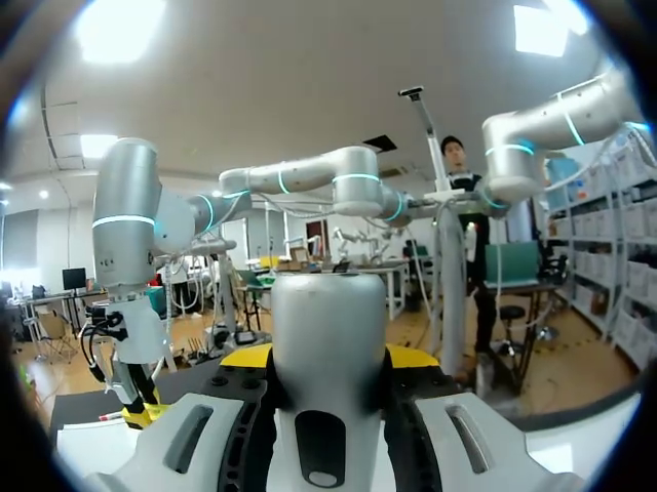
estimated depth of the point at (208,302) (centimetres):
375
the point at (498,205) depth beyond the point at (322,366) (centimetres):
45
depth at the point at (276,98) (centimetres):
177
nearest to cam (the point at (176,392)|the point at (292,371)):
point at (292,371)
